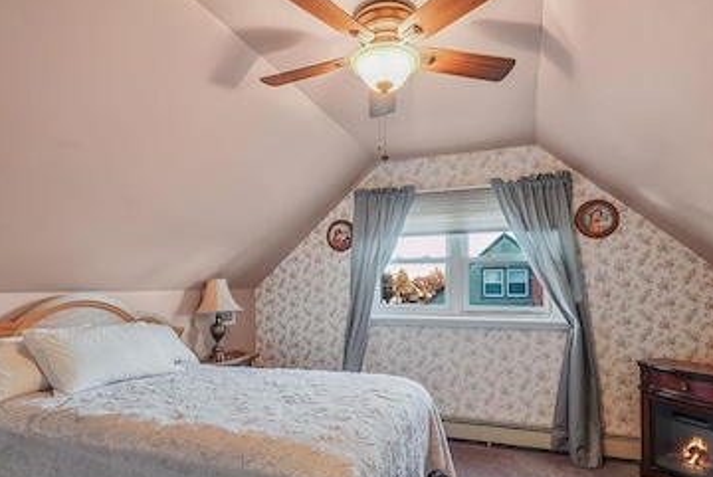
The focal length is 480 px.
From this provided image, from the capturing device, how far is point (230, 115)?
2519mm

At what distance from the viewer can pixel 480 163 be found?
3839mm

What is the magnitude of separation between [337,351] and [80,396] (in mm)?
2296

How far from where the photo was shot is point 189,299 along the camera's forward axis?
12.3 feet

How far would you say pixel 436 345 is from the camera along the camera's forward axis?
3831 mm

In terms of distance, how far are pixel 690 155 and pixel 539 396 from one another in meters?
2.05

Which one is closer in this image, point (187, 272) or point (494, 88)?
point (494, 88)

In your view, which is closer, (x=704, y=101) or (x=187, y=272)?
(x=704, y=101)

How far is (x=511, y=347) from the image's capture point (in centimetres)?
363

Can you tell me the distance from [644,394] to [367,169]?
2.59 meters

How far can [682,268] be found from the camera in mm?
3273

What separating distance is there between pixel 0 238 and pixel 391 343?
2790 mm

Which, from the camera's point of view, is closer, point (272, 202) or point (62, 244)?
point (62, 244)

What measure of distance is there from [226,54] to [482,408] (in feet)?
9.95

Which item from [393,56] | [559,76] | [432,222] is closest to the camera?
[393,56]

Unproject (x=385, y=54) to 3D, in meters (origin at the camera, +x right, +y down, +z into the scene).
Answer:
(0.09, -0.59, 1.66)

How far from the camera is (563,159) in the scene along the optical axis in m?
3.54

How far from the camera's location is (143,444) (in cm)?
161

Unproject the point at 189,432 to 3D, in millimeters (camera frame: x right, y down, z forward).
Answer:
(-606, 709, 1630)

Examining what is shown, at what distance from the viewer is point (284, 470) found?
4.59ft

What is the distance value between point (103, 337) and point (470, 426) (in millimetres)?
2718

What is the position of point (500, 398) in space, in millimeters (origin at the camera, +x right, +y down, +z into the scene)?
(1109, 1265, 3602)

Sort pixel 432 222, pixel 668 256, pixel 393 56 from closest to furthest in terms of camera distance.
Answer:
1. pixel 393 56
2. pixel 668 256
3. pixel 432 222
